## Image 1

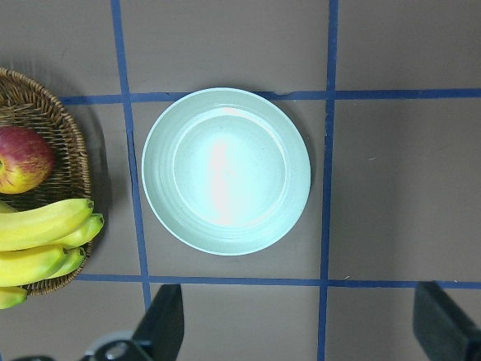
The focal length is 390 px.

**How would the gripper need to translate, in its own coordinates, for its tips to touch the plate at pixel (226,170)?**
Left: 71 mm, then up: 7 mm, then forward: 310 mm.

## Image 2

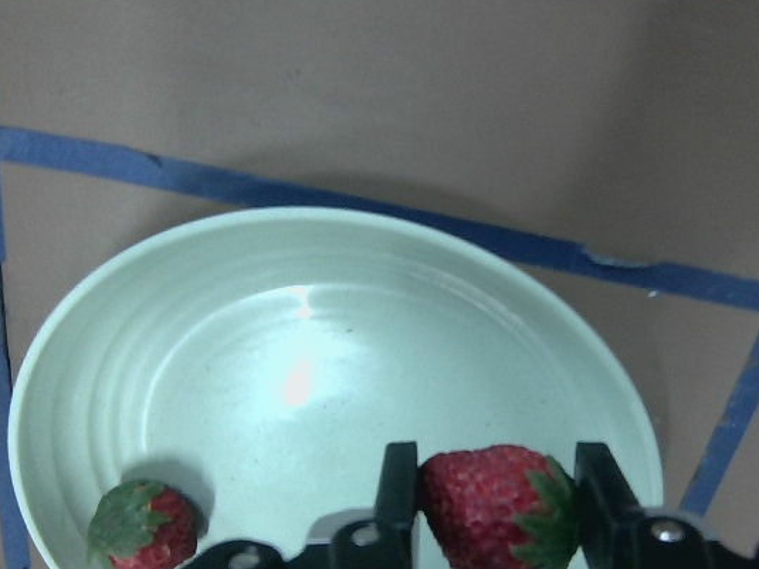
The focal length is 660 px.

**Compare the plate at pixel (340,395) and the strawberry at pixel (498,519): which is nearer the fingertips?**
The strawberry.

